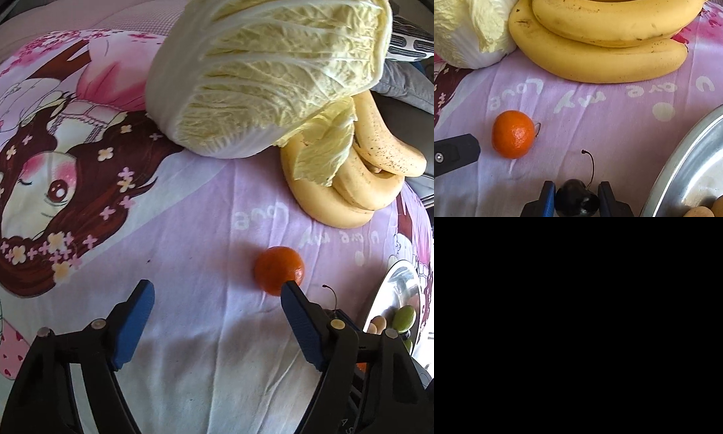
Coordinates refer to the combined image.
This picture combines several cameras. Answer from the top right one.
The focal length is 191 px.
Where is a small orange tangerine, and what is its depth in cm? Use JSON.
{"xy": [513, 133], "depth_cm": 13.3}
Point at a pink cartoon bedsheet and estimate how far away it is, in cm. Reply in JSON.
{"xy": [602, 115], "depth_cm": 15.3}
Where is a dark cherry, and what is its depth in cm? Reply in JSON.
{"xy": [576, 204], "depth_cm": 10.8}
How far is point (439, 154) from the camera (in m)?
0.086
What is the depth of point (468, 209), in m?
0.143
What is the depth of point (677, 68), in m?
0.157
